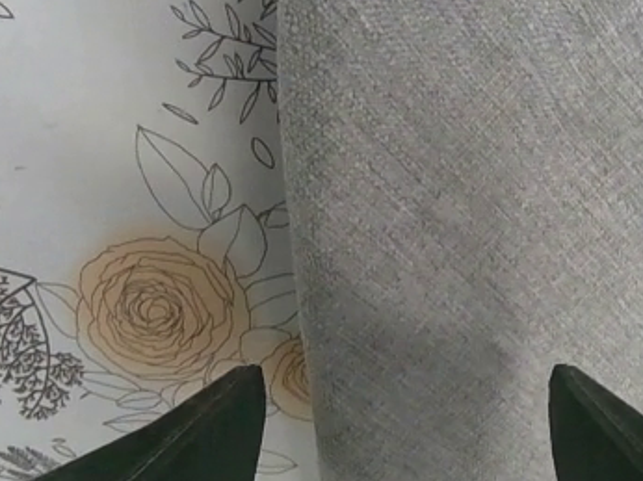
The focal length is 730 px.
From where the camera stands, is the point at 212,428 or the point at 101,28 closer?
the point at 212,428

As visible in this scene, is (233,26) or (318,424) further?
(318,424)

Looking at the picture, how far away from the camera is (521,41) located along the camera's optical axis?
0.15m

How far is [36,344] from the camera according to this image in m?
0.18

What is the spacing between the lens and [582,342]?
0.18 meters

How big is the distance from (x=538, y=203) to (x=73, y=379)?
0.12 meters

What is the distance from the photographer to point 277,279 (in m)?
0.17

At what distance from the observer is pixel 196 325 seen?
0.18m

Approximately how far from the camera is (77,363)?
186mm

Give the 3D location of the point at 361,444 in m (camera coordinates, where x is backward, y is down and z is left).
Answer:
(-0.179, 0.051, -0.010)

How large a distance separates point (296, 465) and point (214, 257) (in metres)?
0.06

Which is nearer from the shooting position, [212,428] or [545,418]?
[212,428]

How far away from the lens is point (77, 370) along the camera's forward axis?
0.19 metres

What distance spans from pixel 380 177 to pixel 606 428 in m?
0.07

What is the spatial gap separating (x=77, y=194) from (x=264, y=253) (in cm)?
4.3

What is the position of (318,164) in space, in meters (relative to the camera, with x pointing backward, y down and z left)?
(-0.152, -0.015, 0.000)

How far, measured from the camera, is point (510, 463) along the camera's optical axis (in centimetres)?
18.5

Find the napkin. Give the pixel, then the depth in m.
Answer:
(616,151), 0.160 m
